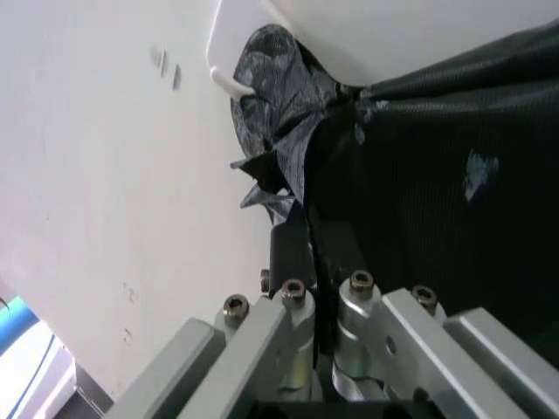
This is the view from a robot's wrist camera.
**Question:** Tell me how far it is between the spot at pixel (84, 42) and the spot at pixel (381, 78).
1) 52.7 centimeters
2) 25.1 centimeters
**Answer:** 2

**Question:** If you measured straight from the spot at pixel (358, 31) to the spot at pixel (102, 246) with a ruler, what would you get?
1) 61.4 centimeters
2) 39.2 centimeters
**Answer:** 2

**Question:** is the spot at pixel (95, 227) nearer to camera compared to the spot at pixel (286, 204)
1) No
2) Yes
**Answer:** 1

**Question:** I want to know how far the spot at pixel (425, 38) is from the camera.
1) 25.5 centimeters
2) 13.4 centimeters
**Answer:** 2

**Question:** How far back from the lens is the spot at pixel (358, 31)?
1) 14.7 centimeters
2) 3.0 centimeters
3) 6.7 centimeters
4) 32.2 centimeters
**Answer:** 1

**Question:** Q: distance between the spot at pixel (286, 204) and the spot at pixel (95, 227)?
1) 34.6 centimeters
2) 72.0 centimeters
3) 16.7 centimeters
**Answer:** 1

